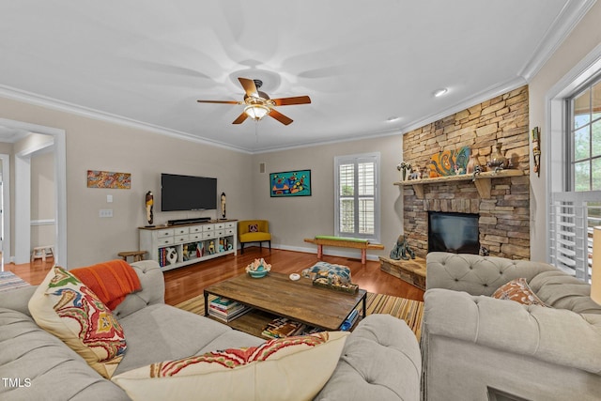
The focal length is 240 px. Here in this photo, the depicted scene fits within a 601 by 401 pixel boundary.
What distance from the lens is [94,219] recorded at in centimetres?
347

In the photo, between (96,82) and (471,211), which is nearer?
(96,82)

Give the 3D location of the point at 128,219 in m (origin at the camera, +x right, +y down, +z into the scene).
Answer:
(-2.76, 0.30, 3.86)

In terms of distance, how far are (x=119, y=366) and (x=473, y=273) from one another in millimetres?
2311

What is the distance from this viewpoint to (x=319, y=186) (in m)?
5.33

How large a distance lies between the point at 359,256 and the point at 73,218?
4615 millimetres

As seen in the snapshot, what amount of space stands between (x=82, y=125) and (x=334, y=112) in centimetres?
354

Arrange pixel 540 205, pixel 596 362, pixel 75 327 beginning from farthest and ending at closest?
pixel 540 205 > pixel 75 327 > pixel 596 362

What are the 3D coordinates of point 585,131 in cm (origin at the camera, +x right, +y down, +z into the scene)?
(217, -52, 184)

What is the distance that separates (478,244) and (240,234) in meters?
4.39

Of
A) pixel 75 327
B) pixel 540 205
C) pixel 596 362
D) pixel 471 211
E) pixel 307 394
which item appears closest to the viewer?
pixel 307 394

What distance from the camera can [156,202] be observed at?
4262 mm

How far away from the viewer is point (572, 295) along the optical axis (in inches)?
48.1

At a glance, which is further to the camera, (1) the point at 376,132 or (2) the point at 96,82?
(1) the point at 376,132

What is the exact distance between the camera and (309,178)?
5.43 metres

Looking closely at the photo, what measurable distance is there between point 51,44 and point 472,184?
453 cm

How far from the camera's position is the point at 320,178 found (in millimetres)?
5309

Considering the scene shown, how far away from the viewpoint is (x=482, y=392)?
3.41 feet

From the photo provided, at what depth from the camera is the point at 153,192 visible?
13.8 ft

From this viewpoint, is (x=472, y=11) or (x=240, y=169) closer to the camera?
(x=472, y=11)

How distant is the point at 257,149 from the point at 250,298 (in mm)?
4461

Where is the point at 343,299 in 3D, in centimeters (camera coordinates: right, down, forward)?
(35, 82, 200)

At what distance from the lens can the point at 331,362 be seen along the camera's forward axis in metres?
0.70
